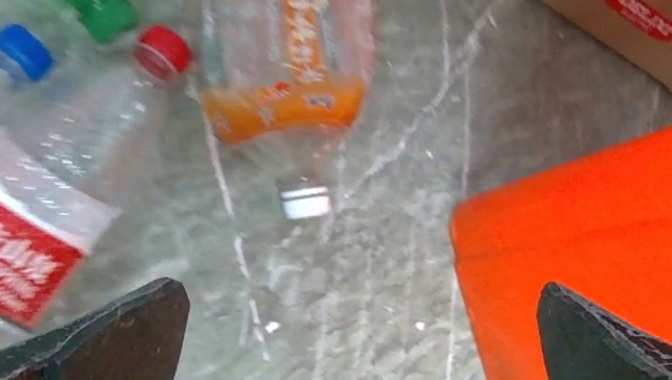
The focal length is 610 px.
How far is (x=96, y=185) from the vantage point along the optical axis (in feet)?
1.190

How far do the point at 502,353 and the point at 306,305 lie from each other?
149 millimetres

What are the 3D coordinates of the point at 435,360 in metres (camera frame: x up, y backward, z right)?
(-0.127, -0.443, 0.074)

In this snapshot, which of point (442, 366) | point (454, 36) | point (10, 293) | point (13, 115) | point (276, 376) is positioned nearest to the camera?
point (10, 293)

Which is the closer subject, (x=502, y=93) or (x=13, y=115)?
(x=13, y=115)

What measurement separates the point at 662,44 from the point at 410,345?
350 millimetres

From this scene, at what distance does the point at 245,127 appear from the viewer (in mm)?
373

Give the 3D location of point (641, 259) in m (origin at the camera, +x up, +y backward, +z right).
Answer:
(-0.037, -0.309, 0.162)

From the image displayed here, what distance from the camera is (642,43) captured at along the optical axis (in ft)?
1.759

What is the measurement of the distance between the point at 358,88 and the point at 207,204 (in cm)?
12.3

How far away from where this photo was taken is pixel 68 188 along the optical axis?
0.336 meters

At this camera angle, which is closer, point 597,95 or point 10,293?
point 10,293

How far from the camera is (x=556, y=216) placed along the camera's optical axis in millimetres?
360

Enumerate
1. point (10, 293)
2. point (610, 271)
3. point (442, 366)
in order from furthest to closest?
point (442, 366) > point (610, 271) > point (10, 293)

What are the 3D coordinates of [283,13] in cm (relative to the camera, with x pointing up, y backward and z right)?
(11.1, -39.4, -3.2)

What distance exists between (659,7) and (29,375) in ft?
1.738

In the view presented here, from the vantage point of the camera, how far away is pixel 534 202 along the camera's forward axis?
14.89 inches

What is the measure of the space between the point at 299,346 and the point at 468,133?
0.713 feet

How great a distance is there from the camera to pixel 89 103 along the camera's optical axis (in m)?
0.383

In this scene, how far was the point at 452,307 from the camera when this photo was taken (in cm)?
45.6

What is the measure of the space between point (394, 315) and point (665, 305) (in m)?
0.190

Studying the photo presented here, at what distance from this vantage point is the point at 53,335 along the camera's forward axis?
109mm

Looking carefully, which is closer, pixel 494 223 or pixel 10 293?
pixel 10 293
